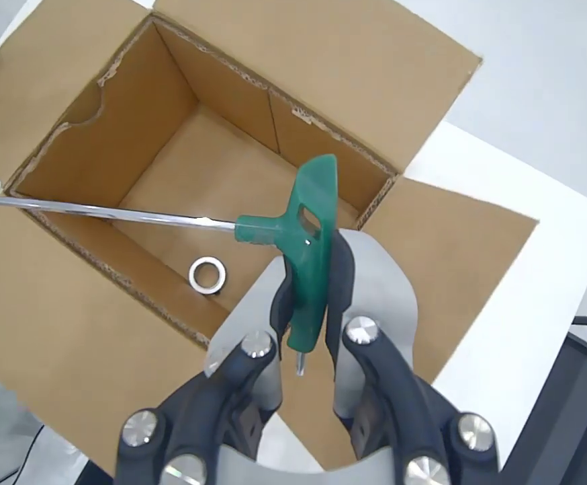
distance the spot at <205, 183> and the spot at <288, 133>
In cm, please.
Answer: approximately 15.4 cm
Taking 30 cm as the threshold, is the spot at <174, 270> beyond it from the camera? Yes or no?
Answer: yes
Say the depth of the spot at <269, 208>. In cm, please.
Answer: approximately 45.5 cm
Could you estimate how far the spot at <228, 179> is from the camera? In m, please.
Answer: approximately 0.464 m
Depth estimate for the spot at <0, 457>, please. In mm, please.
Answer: approximately 636 mm
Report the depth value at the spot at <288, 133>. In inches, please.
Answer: approximately 14.8 in
